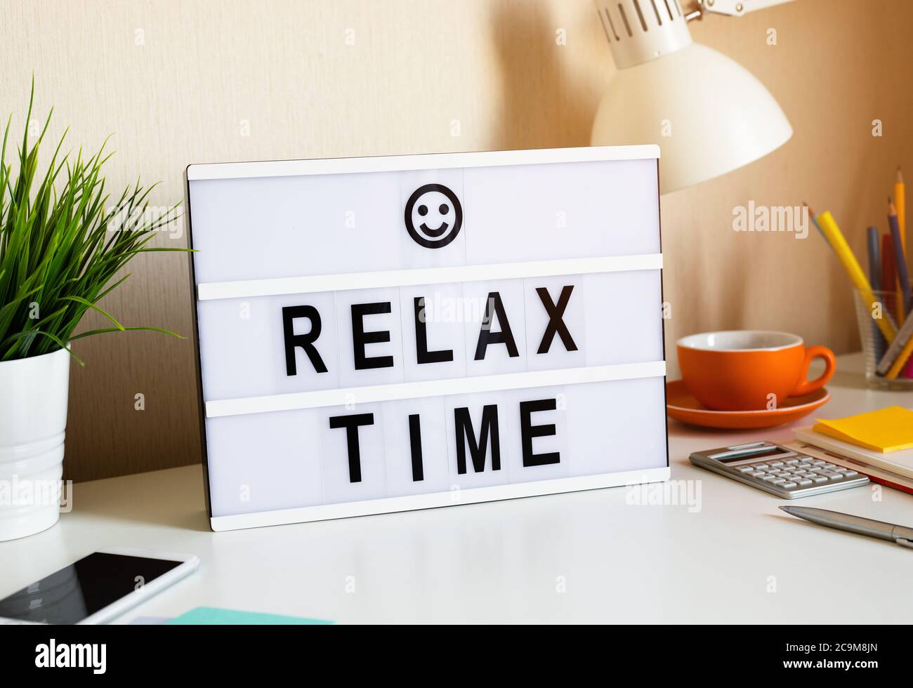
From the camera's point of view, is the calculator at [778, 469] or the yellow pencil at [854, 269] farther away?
The yellow pencil.

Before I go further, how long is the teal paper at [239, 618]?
9.8cm.

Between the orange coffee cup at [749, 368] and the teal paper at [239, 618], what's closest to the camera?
The teal paper.

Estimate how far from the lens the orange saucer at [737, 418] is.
107.1cm.

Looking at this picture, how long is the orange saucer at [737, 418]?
12.8cm.

